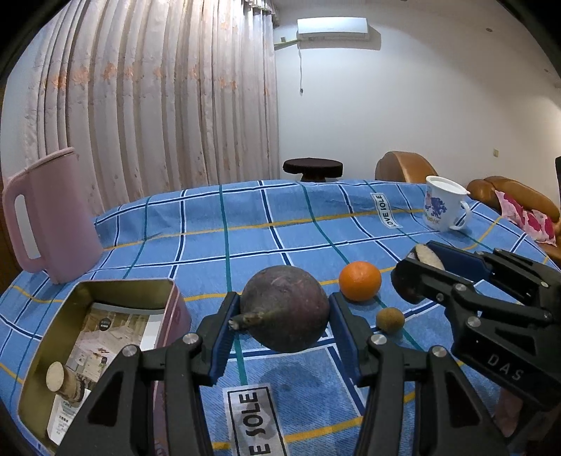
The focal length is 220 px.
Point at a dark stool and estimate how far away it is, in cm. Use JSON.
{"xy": [313, 168], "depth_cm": 197.0}
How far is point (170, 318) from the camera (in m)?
0.150
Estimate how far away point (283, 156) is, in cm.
253.5
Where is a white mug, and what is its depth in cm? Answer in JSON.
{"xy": [444, 203], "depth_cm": 33.1}
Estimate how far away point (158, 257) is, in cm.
29.6
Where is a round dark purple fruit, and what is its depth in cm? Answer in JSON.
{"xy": [285, 309], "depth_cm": 9.6}
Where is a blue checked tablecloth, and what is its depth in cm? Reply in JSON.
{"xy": [245, 246], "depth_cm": 32.1}
